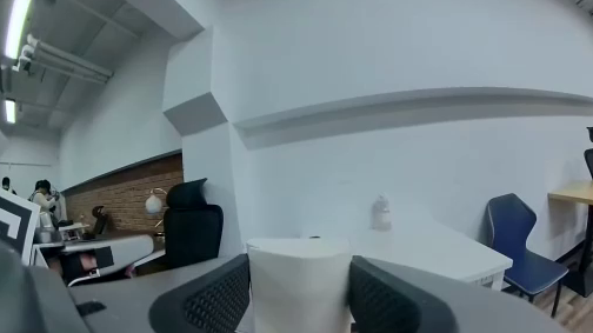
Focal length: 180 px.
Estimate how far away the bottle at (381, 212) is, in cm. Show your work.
Real size ≈ 19.9 cm
Edge pixels: (381, 194), (381, 231)
Size in the image = 231 − 194 = 37 px
Depth = focal length × real size ÷ size in the image = 180 × 19.9 ÷ 37 = 96.8 cm
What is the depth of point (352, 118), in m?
0.972
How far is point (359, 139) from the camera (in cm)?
96.4
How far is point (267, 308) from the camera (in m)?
0.085
